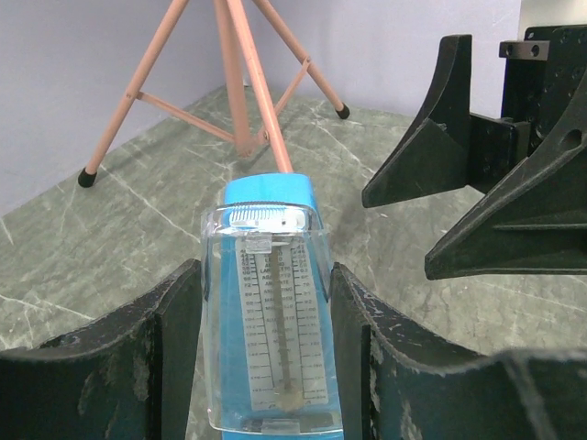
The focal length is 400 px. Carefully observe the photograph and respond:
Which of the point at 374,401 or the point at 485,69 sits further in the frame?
the point at 485,69

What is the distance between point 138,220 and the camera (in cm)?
47.2

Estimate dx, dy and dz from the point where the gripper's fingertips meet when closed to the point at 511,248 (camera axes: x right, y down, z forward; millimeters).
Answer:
(110, -5, 35)

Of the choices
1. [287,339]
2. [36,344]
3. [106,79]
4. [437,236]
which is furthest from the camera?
[106,79]

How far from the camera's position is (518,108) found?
9.26 inches

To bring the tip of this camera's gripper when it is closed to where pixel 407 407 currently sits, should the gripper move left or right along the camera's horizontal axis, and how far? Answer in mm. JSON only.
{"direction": "right", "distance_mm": 25}

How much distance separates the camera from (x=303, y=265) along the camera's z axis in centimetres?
14.0

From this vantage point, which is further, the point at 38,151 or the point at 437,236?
the point at 38,151

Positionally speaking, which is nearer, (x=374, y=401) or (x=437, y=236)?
(x=374, y=401)

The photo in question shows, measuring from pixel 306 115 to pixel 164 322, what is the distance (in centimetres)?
61.0

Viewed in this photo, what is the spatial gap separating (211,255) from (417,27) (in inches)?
23.91

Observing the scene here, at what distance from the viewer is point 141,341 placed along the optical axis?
0.249 ft

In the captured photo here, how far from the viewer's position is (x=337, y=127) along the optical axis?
0.63 meters

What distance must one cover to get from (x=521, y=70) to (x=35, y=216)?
1.742ft

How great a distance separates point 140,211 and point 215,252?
38.7 centimetres

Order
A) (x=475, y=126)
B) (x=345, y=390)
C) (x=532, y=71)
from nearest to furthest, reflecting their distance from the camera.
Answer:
(x=345, y=390), (x=532, y=71), (x=475, y=126)

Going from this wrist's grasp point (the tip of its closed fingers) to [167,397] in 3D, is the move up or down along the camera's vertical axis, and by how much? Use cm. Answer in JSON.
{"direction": "down", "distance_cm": 2.2}

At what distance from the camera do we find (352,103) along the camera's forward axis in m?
0.74

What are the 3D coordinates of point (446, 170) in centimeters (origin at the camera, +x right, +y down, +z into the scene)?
(10.4, -3.3, 27.1)

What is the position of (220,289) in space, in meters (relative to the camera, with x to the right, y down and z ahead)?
(-0.027, 0.026, 0.146)

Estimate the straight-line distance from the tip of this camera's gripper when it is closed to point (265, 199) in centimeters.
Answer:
2.7

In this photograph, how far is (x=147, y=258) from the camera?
1.383 feet

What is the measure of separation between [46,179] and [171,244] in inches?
9.45

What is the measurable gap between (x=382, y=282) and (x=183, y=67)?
539 millimetres

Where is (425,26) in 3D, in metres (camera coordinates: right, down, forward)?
(0.201, -0.296, 0.606)

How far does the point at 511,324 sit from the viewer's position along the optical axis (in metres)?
0.34

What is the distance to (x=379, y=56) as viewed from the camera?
0.67 meters
